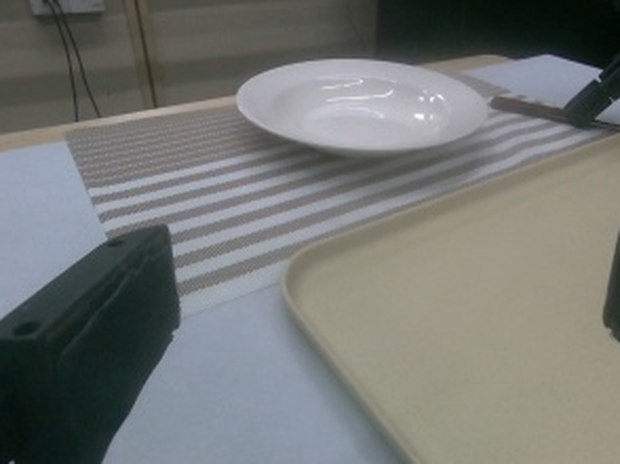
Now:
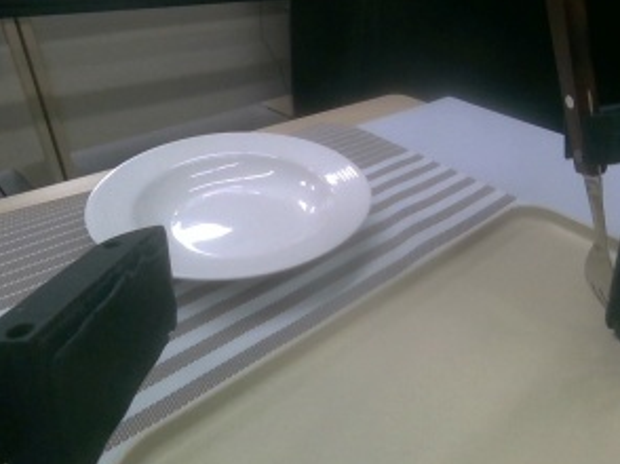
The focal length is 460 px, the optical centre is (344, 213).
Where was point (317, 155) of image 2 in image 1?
[434, 79]
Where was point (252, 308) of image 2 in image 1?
[380, 187]
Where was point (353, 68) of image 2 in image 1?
[438, 47]
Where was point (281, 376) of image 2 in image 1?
[414, 231]
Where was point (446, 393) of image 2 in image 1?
[566, 256]
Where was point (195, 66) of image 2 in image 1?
[284, 41]
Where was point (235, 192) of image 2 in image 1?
[354, 108]
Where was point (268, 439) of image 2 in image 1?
[409, 269]
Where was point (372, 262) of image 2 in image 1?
[486, 166]
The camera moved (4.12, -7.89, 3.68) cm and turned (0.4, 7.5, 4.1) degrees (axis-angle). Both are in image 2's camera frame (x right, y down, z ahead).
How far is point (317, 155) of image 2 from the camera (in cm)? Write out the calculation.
Match in image 1: (434, 79)
Lens distortion: small
Corrected for the turn = (434, 79) rotated by (-0.4, -7.5, -4.1) degrees = (363, 81)
Shift in y = 81 − 155 = -74 px
Pixels from centre = 81 − 213 = -132 px
Depth = (focal length × move down − pixels from centre × move ahead) / shift = (460 × (-7.89) − (-132) × 3.68) / (-74) = (-3629.4 − (-485.76)) / (-74) = -3143.64 / (-74) = 42.5 cm
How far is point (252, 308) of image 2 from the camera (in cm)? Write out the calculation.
Match in image 1: (380, 187)
Lens distortion: small
Corrected for the turn = (380, 187) rotated by (-0.4, -7.5, -4.1) degrees = (318, 190)
Shift in y = 190 − 308 = -118 px
Pixels from centre = 190 − 213 = -23 px
Depth = (focal length × move down − pixels from centre × move ahead) / shift = (460 × (-7.89) − (-23) × 3.68) / (-118) = (-3629.4 − (-84.64)) / (-118) = -3544.76 / (-118) = 30.0 cm
